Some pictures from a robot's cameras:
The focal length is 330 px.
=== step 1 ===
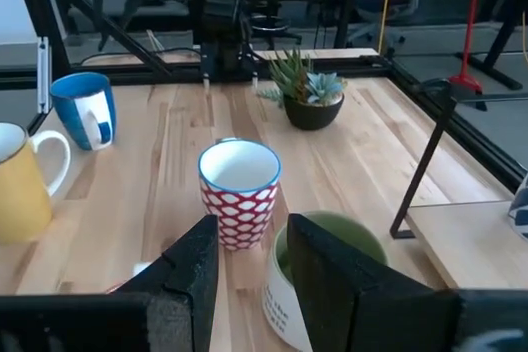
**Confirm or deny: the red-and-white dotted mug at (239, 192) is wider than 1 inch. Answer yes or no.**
Yes

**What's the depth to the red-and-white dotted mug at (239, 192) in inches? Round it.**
12

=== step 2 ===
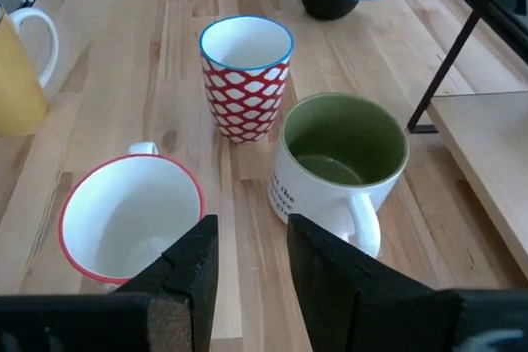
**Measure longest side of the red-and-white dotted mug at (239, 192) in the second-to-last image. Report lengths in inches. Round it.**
5

